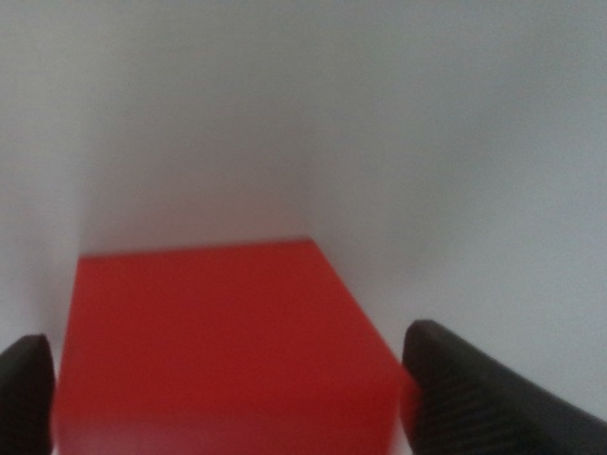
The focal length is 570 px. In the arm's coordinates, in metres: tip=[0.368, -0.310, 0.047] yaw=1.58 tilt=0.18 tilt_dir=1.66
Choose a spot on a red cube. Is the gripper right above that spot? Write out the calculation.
Red cube: at (221, 348)
Where the gripper would land: (239, 367)
Error right in the picture ≈ -0.006 m
Error up in the picture ≈ 0.014 m
Picture right, in the arm's axes = (cos(yaw), sin(yaw)) = (cos(1.58), sin(1.58)) = (-0.009, 1.000)
Picture up, in the arm's axes = (-sin(yaw), cos(yaw)) = (-1.000, -0.009)
Move = error right * picture right + error up * picture up = -0.006 * (-0.009, 1.000) + 0.014 * (-1.000, -0.009) = (-0.014, -0.006) m
Target = tip + move = (0.368, -0.310) + (-0.014, -0.006) = (0.354, -0.316) m
Distance to move = sqrt((-0.014)^2 + (-0.006)^2) = 0.015 m
Lined up (within 0.02 m)? 0.015 < 0.02, so yes
